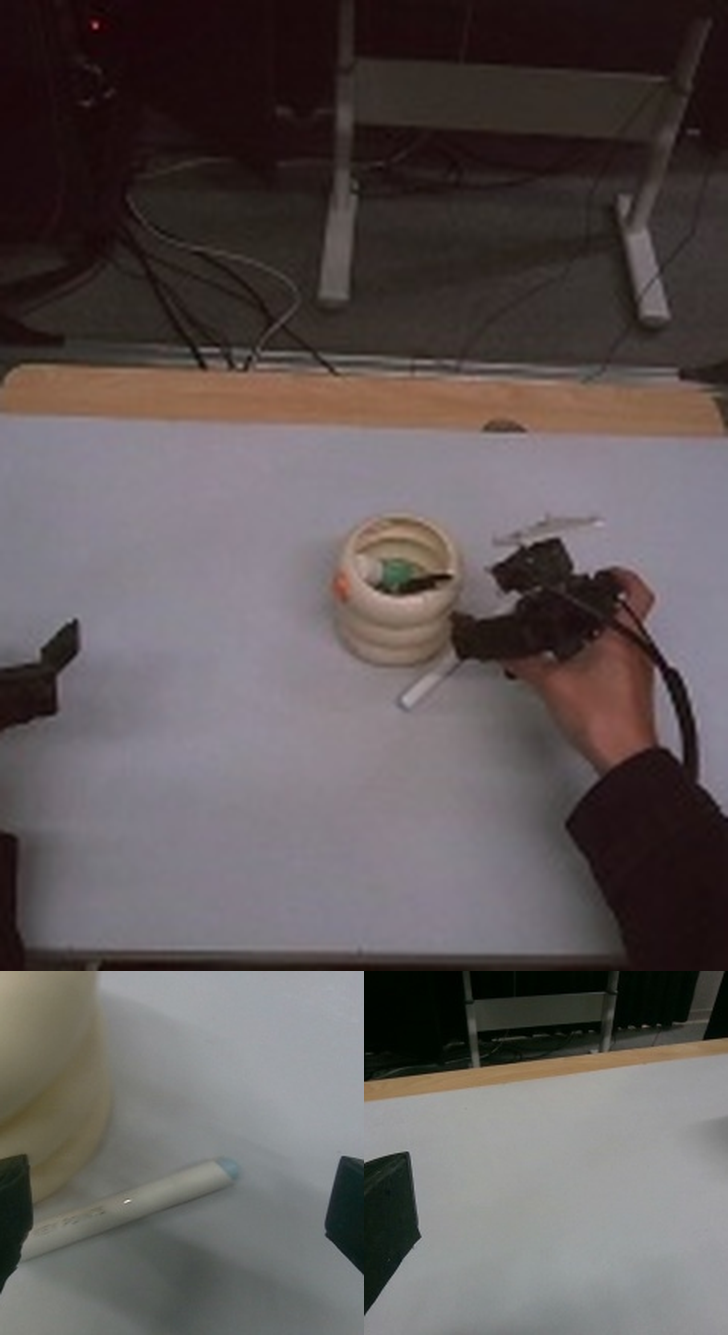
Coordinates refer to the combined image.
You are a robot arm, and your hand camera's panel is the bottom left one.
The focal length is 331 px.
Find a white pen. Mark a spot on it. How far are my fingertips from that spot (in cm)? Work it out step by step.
Where the fingertips would meet: pixel (171, 1172), depth ~ 11.2 cm
White pen: pixel (128, 1203), depth ~ 13.2 cm
Ahead = object depth - fingertip depth = 13.2 - 11.2 = 2.0 cm
Right of the fingertips ~ -1.6 cm
Down from the fingertips ~ 1.4 cm
Distance = sqrt(ahead**2 + right**2 + down**2) = sqrt(2.0**2 + (-1.6)**2 + 1.4**2) = 2.9 cm
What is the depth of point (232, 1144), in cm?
15.4
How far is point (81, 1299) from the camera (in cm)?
12.9
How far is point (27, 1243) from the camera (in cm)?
12.6
